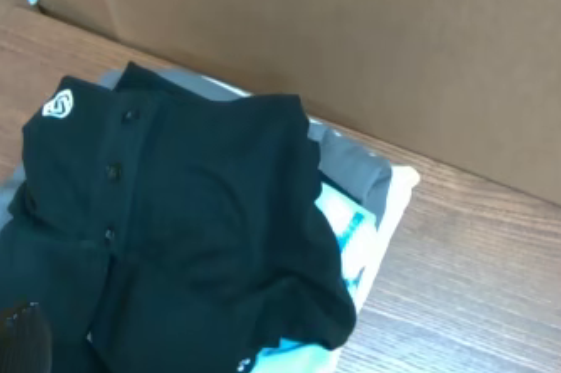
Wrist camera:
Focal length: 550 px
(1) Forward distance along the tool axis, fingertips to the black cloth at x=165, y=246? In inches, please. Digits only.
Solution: 7.9
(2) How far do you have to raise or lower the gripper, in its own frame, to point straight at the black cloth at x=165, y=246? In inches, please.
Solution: down by 5.2
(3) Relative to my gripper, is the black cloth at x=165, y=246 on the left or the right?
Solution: left
